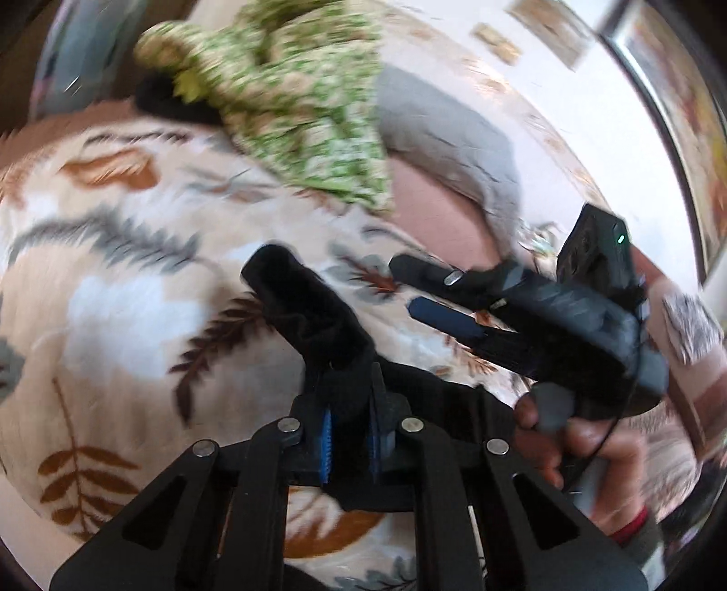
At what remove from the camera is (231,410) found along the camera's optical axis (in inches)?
6.66

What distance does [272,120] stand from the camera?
0.43 m

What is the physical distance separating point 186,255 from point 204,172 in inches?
7.82

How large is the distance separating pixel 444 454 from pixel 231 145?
22.48 inches

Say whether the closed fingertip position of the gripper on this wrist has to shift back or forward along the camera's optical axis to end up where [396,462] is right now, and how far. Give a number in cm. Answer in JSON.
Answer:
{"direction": "back", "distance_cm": 5.9}

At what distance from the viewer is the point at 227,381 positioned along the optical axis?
0.595ft

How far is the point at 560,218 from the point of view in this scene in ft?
2.81

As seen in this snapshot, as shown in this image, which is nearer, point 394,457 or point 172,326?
point 394,457

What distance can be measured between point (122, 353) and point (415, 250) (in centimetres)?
56.1

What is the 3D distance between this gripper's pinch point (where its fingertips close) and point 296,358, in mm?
115

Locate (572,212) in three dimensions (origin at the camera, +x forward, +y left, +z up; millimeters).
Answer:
(829, -908, 341)

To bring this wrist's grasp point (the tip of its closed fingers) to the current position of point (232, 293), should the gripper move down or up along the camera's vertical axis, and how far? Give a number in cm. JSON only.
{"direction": "up", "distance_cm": 3.7}

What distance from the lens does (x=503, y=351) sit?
0.570 feet

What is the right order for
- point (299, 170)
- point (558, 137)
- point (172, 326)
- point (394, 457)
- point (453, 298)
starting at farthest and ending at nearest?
1. point (558, 137)
2. point (299, 170)
3. point (172, 326)
4. point (453, 298)
5. point (394, 457)

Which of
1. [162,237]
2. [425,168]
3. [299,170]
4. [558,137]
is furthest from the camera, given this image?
[558,137]

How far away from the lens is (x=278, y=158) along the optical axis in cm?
46.6

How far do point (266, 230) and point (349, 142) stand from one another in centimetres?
31.2

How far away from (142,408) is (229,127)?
547mm

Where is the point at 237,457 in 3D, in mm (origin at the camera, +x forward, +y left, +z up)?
(69, 33, -48)

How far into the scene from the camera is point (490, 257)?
0.70 meters

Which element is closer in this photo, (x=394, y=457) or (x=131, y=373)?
(x=394, y=457)

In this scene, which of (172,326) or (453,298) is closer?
(453,298)

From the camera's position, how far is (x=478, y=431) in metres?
0.24

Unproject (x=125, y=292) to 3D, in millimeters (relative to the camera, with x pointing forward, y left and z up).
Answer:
(165, 172, 4)

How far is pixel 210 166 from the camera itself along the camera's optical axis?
1.198 ft

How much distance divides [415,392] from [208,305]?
20.9 cm

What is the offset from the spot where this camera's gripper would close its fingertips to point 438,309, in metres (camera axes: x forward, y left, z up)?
(0.062, -0.064, 0.026)
